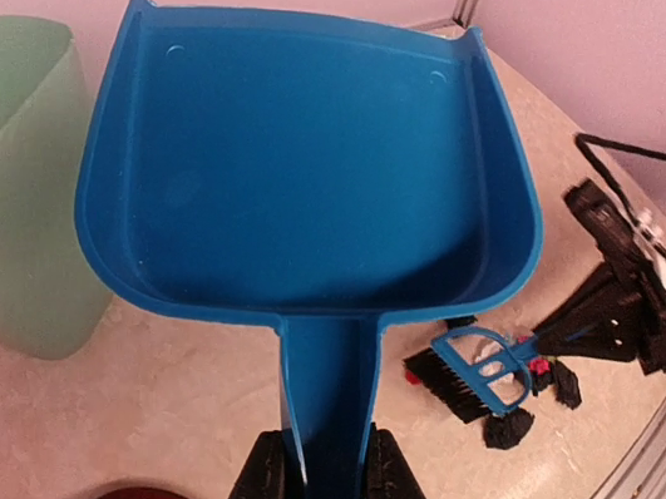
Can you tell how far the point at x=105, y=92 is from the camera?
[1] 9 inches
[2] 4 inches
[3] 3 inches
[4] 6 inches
2
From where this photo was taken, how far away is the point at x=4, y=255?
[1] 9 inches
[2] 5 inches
1
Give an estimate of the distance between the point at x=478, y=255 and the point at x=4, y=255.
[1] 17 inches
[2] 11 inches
2
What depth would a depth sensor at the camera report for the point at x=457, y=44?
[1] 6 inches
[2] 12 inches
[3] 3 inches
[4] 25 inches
1
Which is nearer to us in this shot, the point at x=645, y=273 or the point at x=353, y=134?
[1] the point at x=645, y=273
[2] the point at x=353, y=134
2
